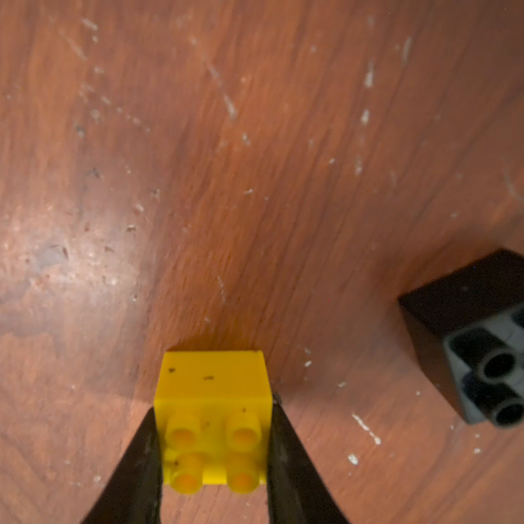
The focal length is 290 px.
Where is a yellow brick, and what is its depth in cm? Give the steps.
Location: (213, 401)
Edge pixels: (156, 422), (270, 421)
Size in pixels = sqrt((270 - 156)**2 + (422 - 421)**2) = 114 px
Real size ~ 2.9 cm
Distance = focal length * real size / size in pixels = 290 * 2.9 / 114 = 7.4 cm
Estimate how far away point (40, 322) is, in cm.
9.0
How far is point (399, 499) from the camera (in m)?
0.122
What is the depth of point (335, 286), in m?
0.086
